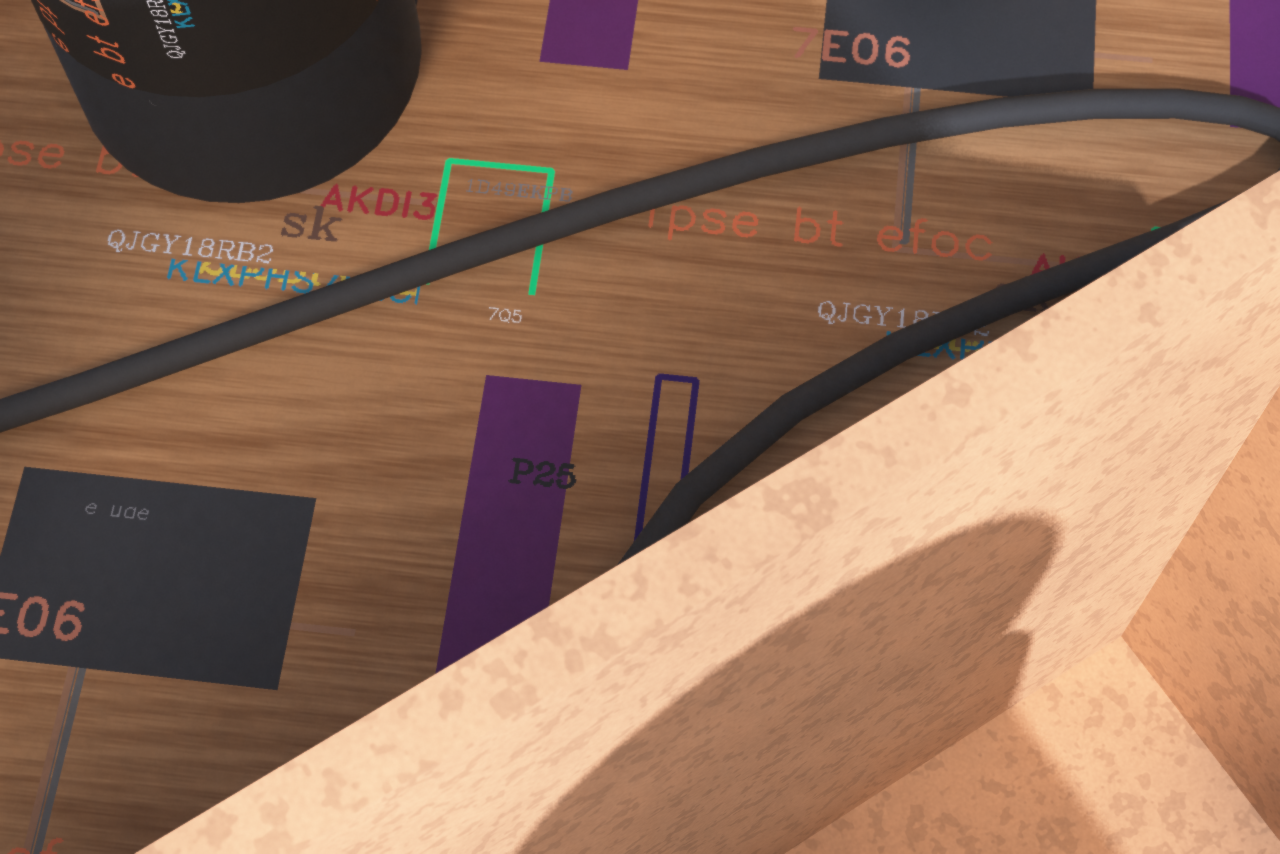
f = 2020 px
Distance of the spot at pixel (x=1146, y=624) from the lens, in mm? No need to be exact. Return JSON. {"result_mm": 370}
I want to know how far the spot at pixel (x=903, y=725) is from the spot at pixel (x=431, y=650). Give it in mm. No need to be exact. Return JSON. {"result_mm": 100}
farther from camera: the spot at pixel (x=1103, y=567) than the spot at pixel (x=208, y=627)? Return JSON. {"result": false}
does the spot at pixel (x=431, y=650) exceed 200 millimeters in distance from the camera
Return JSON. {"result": true}
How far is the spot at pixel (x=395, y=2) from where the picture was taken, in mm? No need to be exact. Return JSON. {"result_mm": 412}
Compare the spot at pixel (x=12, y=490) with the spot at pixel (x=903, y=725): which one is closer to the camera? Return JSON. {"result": "spot at pixel (x=903, y=725)"}
